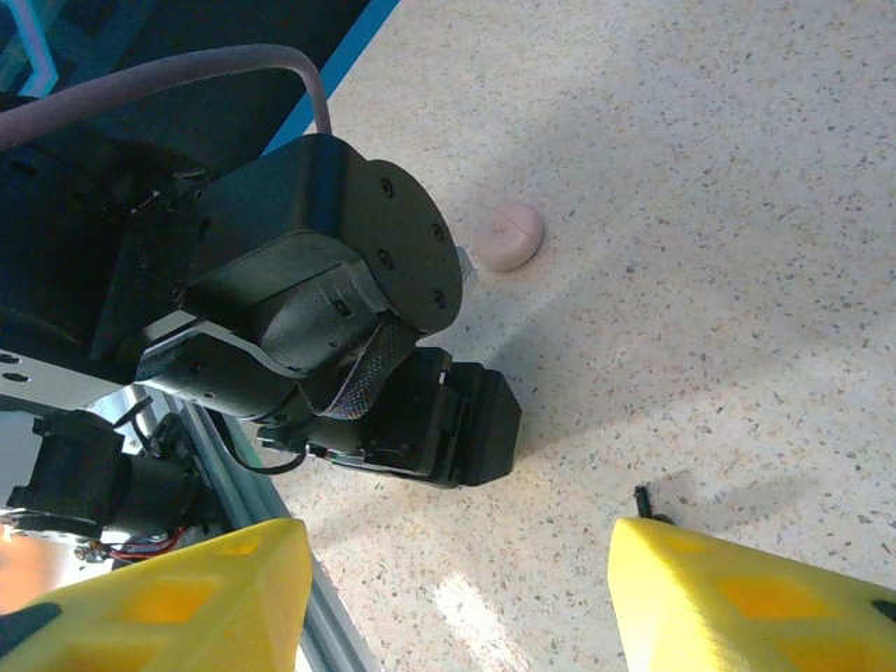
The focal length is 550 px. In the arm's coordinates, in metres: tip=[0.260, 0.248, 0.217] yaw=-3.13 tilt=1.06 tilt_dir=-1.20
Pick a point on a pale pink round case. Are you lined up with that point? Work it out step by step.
Pale pink round case: at (510, 234)
Spot straight below the gripper: (701, 599)
Error right in the image ≈ -0.069 m
Error up in the image ≈ 0.224 m
Image right, in the arm's axes = (cos(yaw), sin(yaw)) = (cos(-3.13), sin(-3.13)) = (-1.000, -0.012)
Image up, in the arm's axes = (-sin(yaw), cos(yaw)) = (0.012, -1.000)
Move = error right × image right + error up × image up = -0.069 × (-1.000, -0.012) + 0.224 × (0.012, -1.000) = (0.072, -0.223) m
Target = tip + move = (0.260, 0.248) + (0.072, -0.223) = (0.332, 0.025) m
Distance to move = √(0.072² + (-0.223)²) = 0.234 m
Lined up (within 0.02 m)? 0.234 ≥ 0.02, so no
